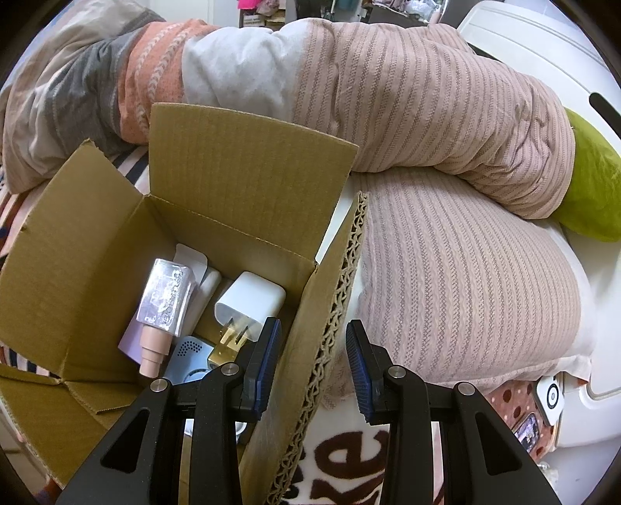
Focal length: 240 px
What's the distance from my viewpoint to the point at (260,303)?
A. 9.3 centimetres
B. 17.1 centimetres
B
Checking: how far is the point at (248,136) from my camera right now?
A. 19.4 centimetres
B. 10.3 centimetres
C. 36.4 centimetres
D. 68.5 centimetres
B
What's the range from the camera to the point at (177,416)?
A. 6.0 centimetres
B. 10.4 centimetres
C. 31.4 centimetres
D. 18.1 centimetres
A
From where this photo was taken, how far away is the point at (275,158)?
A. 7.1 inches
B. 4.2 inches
B
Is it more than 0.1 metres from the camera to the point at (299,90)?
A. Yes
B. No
A
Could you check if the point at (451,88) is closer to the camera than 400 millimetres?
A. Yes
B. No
A
